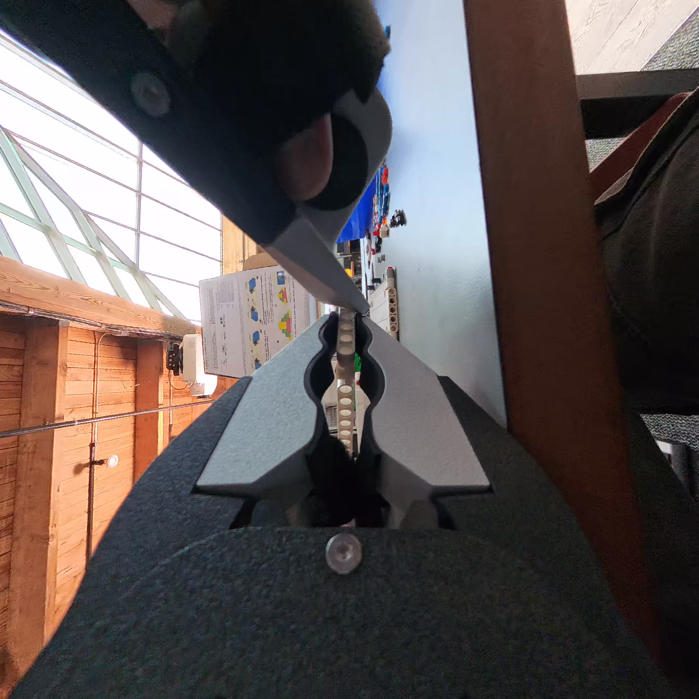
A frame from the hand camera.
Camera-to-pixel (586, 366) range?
7.9 cm
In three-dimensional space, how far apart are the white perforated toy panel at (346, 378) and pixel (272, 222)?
6.9 cm
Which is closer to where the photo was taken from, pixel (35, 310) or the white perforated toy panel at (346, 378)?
The white perforated toy panel at (346, 378)
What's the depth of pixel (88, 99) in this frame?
452.4 cm
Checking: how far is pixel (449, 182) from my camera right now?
11.4 cm
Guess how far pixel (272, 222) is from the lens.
8.0 cm
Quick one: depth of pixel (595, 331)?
8.0 cm
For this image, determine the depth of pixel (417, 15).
14.5 cm
